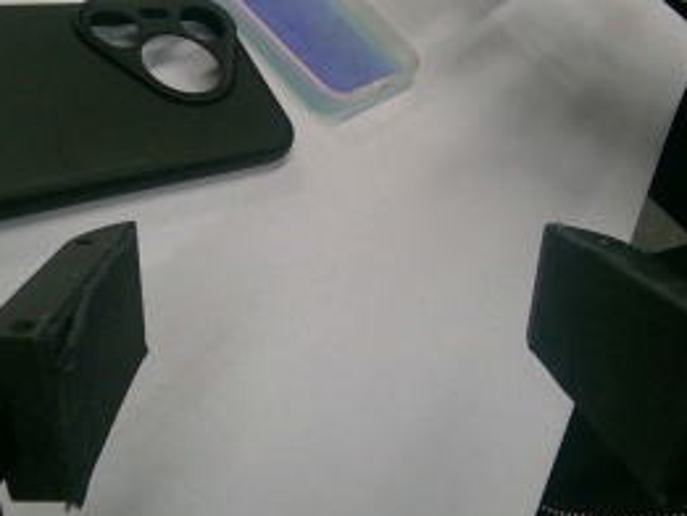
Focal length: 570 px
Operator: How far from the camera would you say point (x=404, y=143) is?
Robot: ~25.6 centimetres
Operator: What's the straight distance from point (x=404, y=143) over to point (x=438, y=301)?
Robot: ~7.7 centimetres
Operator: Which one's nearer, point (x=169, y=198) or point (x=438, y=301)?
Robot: point (x=169, y=198)
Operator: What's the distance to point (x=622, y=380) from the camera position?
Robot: ~8.6 centimetres
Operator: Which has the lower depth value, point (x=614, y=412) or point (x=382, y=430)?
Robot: point (x=614, y=412)
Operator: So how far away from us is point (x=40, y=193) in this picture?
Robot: ~15.2 centimetres
